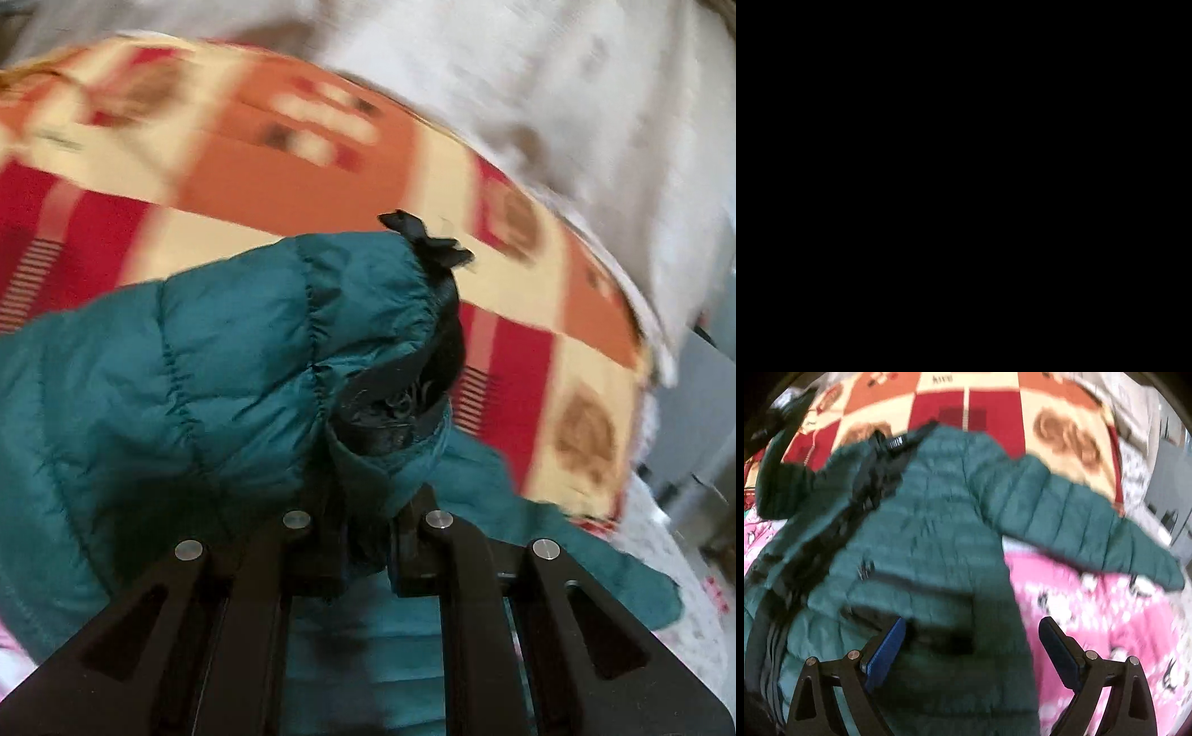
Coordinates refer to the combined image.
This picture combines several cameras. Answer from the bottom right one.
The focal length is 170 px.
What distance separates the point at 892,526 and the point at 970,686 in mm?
200

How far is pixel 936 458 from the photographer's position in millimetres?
273

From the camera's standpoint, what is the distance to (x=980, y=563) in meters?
0.182

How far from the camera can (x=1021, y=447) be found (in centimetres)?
29.2

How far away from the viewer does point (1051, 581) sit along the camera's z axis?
220 mm

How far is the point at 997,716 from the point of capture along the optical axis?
0.078 meters

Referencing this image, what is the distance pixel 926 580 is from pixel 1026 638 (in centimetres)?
10.2

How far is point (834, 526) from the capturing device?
19.4 centimetres

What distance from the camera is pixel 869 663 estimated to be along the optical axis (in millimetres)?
61

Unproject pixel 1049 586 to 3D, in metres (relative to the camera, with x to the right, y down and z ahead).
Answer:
(0.106, 0.021, 0.211)

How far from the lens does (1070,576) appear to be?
23.8 cm

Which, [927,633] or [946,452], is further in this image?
[946,452]

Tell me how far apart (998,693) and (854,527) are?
251mm

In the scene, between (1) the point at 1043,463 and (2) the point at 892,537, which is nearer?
(2) the point at 892,537

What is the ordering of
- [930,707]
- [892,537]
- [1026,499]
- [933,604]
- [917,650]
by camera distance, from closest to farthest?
[930,707], [917,650], [933,604], [892,537], [1026,499]

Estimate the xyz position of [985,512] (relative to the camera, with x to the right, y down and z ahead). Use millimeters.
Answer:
(24, -85, 245)

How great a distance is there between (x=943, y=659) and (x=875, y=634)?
5.7cm
